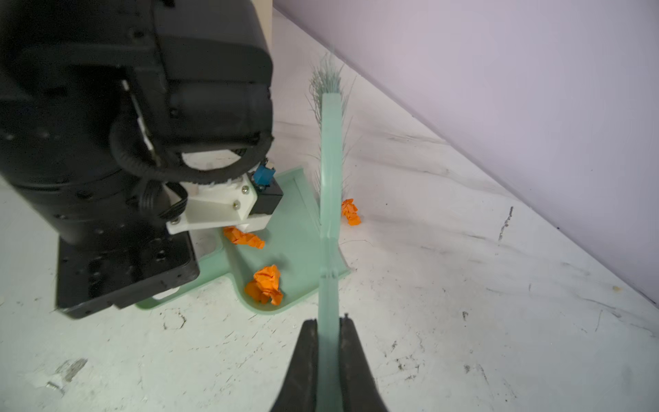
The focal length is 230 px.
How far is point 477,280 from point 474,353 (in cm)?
8.6

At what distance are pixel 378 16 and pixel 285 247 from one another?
37.3 centimetres

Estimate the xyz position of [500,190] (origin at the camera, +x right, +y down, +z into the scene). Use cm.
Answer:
(29.7, -1.4, 39.2)

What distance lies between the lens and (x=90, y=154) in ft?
0.34

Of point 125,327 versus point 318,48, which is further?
point 318,48

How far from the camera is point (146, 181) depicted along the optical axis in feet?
0.44

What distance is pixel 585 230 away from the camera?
0.39 meters

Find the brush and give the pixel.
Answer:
[330, 160]

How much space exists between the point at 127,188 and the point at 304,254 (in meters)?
0.20

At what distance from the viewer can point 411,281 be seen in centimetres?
30.8

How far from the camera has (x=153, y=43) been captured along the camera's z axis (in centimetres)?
8.2

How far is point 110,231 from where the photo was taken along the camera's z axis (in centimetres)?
13.0

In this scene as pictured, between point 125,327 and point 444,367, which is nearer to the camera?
point 125,327

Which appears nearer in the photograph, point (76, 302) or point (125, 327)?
point (76, 302)

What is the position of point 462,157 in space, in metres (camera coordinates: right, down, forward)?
(0.238, -0.068, 0.403)

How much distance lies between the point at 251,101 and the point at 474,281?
358 millimetres

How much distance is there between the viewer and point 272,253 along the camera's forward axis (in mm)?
287

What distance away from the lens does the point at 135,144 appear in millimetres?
105
